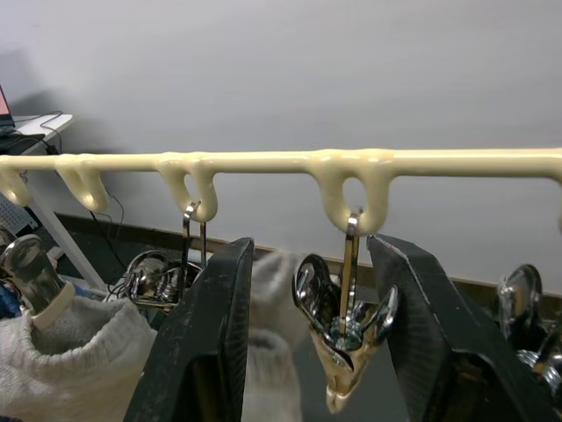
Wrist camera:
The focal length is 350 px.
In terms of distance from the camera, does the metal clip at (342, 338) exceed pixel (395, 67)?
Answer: No
